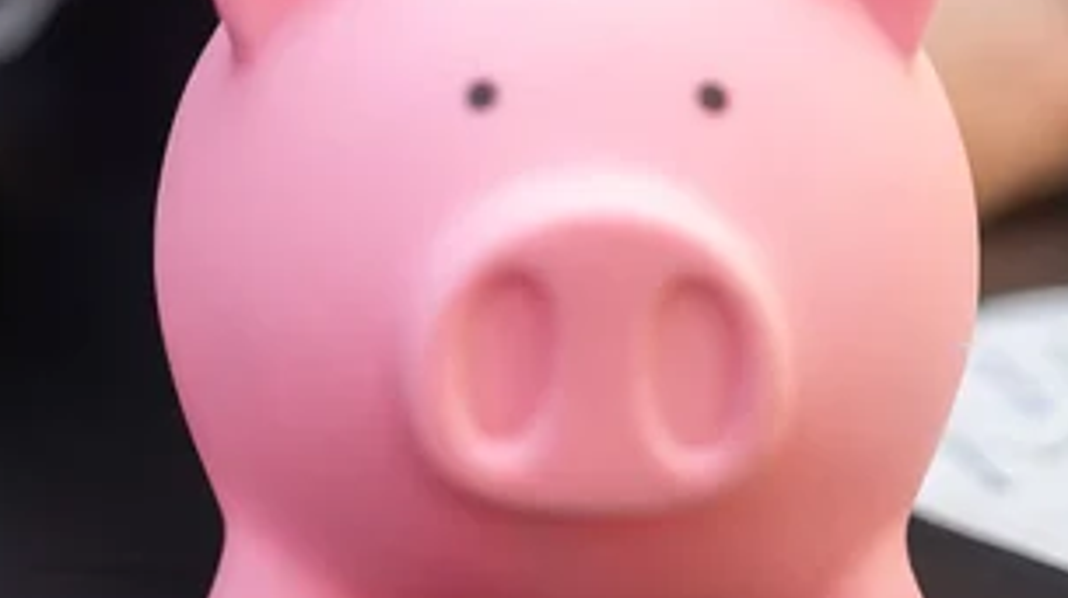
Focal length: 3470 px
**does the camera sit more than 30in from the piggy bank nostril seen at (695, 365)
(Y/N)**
N

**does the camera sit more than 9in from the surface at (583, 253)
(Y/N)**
Y

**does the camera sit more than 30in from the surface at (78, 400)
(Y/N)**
N

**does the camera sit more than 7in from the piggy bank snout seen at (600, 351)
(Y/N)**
Y

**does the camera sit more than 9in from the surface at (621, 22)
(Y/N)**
Y

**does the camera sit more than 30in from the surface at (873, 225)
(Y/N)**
N

